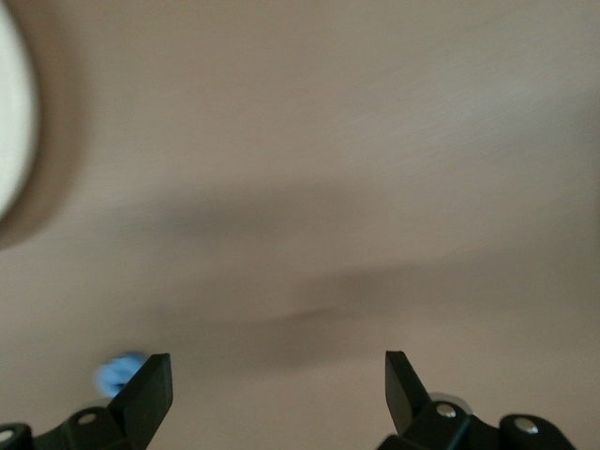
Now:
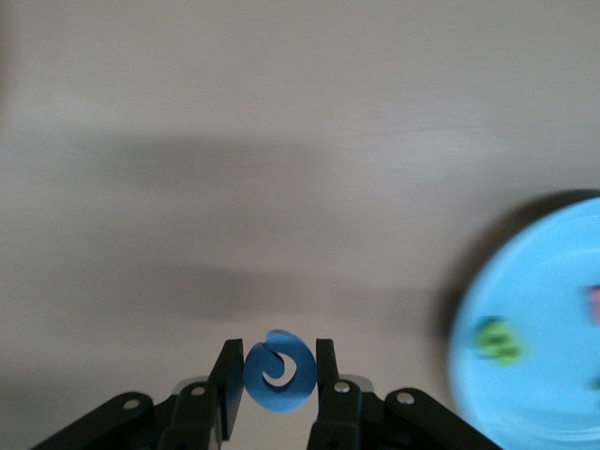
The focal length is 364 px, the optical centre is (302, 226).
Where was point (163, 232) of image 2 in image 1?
[277, 204]
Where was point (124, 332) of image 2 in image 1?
[261, 326]
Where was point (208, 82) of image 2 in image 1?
[285, 29]
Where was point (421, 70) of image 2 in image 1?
out of view
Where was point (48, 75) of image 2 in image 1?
[127, 78]
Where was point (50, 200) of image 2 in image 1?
[156, 205]
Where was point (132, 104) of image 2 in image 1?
[214, 79]
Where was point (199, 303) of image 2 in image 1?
[334, 272]
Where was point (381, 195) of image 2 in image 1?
[507, 91]
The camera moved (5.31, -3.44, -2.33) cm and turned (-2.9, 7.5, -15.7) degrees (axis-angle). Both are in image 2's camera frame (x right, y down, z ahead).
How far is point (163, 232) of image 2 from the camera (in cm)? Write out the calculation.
In image 1: (277, 204)
Lens distortion: small
Corrected for the turn = (277, 204) rotated by (2.9, -7.5, 15.7) degrees = (238, 172)
Shift in x = 238 − 163 = 75 px
Pixels from centre = 238 − 302 = -64 px
Depth = (focal length × move right − pixels from centre × move ahead) ÷ shift = (364 × 5.31 − (-64) × (-2.33)) ÷ 75 = (1932.84 − 149.12) ÷ 75 = 1783.72 ÷ 75 = 23.8 cm
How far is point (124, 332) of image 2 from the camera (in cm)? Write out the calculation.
In image 1: (261, 326)
Lens distortion: small
Corrected for the turn = (261, 326) rotated by (2.9, -7.5, 15.7) degrees = (189, 288)
Shift in x = 189 − 124 = 65 px
Pixels from centre = 189 − 302 = -113 px
Depth = (focal length × move right − pixels from centre × move ahead) ÷ shift = (364 × 5.31 − (-113) × (-2.33)) ÷ 65 = (1932.84 − 263.29) ÷ 65 = 1669.55 ÷ 65 = 25.7 cm
